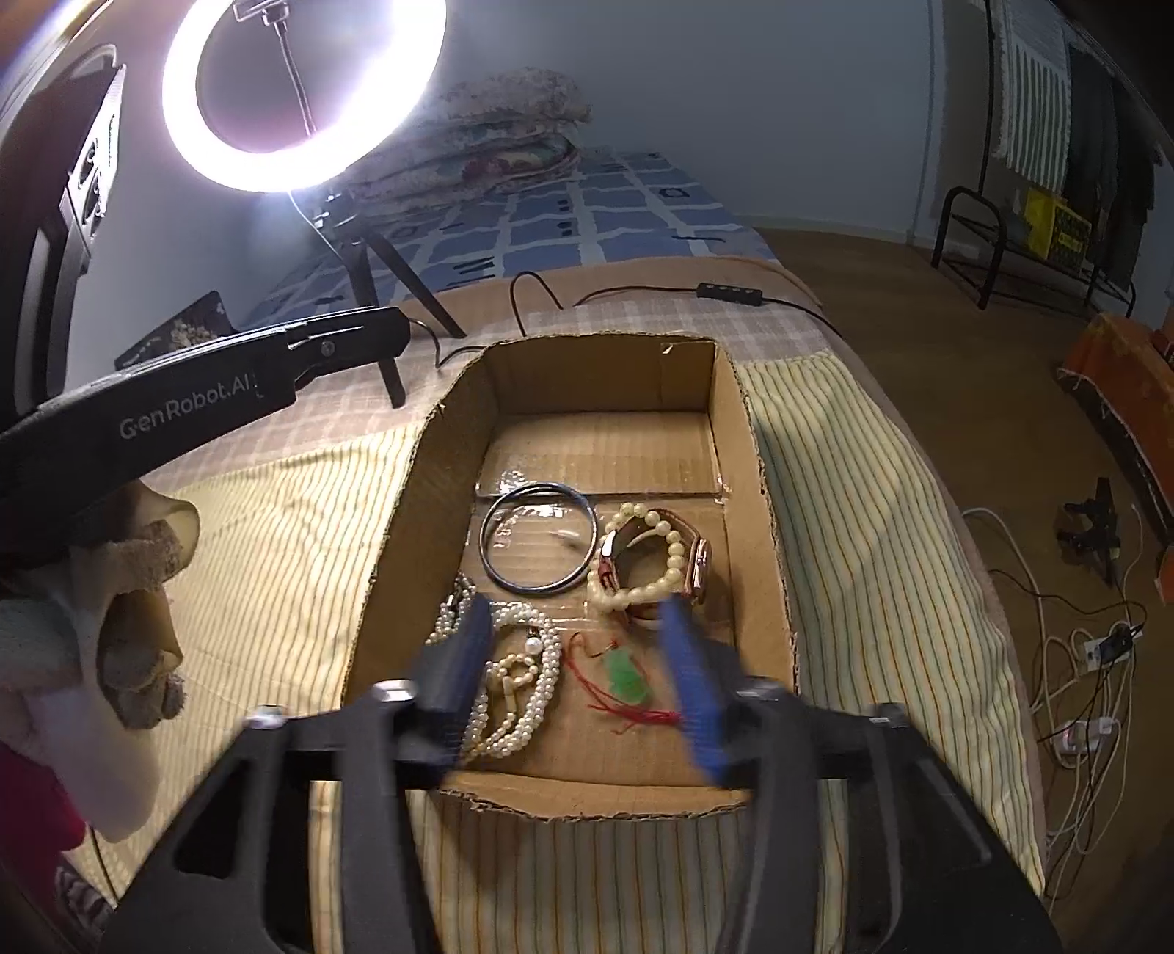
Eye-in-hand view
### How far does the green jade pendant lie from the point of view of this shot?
7.8 in

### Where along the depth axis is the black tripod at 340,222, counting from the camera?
11.8 in

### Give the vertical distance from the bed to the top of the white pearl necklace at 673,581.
1.3 in

